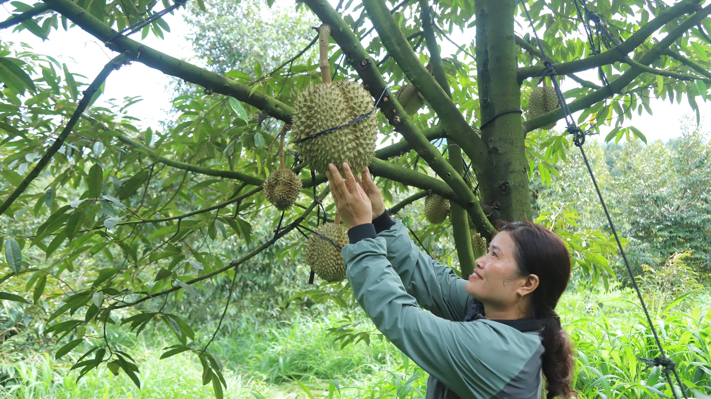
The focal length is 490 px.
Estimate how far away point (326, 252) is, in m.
1.537
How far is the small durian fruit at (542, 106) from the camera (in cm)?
223.0
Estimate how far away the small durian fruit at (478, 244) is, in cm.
214.8
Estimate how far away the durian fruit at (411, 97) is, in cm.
215.8
